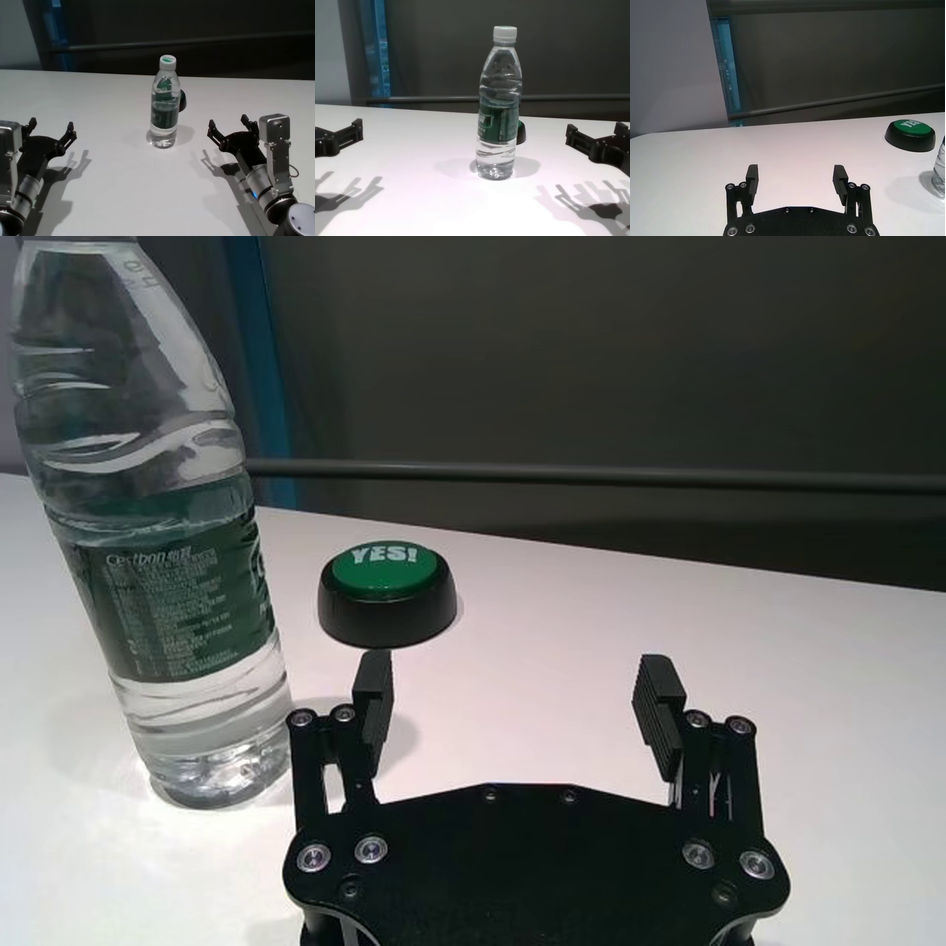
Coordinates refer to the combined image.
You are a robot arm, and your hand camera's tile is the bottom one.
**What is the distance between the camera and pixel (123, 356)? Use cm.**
Around 16.7 centimetres.

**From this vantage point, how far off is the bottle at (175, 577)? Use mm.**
Around 195 millimetres.

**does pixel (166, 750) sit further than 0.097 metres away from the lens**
Yes.

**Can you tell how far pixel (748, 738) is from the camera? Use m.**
Around 0.139 metres.

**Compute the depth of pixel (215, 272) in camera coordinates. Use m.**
Around 0.794 metres.

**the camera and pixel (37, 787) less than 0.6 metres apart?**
Yes.

